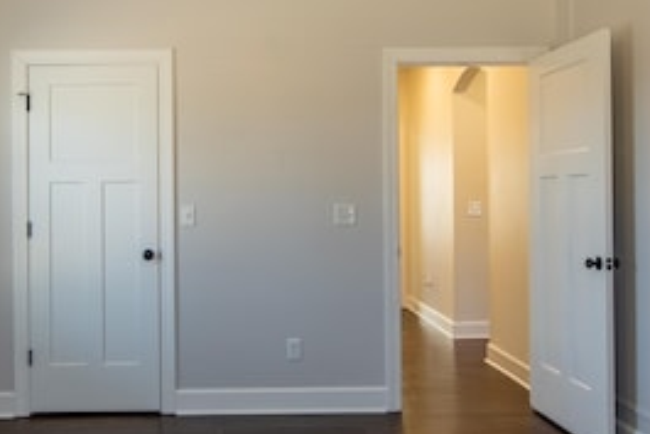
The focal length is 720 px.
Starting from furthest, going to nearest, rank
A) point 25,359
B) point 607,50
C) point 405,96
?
1. point 405,96
2. point 25,359
3. point 607,50

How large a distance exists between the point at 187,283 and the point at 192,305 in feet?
0.41

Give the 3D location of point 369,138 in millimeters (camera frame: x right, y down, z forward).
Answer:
(231, -446, 4032)

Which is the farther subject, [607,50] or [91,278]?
[91,278]

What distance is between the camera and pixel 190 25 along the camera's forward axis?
390 centimetres

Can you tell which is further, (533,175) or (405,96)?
(405,96)

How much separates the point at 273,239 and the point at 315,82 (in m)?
0.91

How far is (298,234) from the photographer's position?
4024 mm

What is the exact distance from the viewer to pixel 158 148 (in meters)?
3.89

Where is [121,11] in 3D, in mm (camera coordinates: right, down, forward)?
(-1144, -1151, 3854)

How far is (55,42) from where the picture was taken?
3.82 metres

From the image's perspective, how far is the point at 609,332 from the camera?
3.35 metres

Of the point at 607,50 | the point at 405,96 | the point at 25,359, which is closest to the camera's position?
the point at 607,50

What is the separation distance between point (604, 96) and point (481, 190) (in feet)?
10.1

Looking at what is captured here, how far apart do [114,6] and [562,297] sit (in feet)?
9.34

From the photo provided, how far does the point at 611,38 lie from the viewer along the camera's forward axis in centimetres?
348

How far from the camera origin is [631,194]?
3.39 metres

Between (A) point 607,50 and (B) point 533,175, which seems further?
(B) point 533,175

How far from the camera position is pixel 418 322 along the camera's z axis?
7.27 m

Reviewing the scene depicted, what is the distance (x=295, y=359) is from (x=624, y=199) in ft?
6.15

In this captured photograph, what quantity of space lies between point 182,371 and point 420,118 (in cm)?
437

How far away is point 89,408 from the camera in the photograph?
12.8ft

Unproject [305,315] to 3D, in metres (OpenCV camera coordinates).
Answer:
(-0.13, 0.54, 4.04)
